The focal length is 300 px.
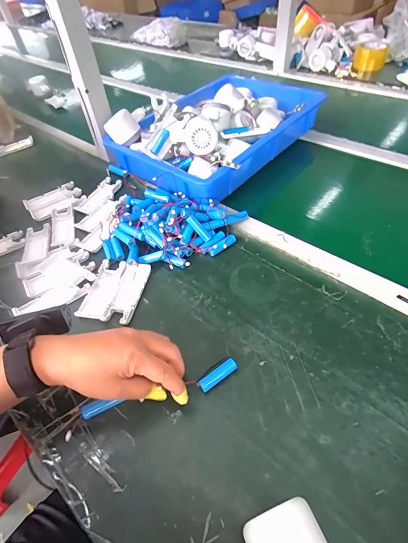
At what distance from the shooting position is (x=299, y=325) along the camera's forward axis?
39.8 cm

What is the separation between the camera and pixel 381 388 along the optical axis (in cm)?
33.9

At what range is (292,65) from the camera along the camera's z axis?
976 mm

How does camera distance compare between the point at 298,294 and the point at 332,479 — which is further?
the point at 298,294

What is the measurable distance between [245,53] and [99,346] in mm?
1169

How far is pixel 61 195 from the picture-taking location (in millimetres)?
616

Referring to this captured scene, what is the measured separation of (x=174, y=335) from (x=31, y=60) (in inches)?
61.91

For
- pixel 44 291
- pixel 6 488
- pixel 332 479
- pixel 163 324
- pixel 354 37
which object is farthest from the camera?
pixel 354 37

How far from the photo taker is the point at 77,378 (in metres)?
0.28

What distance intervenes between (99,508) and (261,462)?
0.16 m

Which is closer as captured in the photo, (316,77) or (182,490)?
(182,490)

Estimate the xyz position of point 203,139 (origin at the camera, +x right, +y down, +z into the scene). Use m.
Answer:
(0.000, -0.232, 0.530)

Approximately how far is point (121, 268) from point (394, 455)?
406 mm

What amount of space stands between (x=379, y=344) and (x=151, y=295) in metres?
0.31

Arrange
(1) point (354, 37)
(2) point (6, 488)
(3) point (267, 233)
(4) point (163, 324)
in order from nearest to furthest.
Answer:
(4) point (163, 324) < (3) point (267, 233) < (2) point (6, 488) < (1) point (354, 37)

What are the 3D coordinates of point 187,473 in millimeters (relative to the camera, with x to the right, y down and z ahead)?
(-17, 202, 301)

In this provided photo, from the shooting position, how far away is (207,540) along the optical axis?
267 mm

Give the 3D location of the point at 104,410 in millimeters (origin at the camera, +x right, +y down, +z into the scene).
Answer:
(-113, 158, 342)

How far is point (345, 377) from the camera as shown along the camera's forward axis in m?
0.35

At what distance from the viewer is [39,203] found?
0.60 metres

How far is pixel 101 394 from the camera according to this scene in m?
0.29

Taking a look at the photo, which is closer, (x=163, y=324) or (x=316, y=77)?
(x=163, y=324)

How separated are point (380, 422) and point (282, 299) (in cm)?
17.7
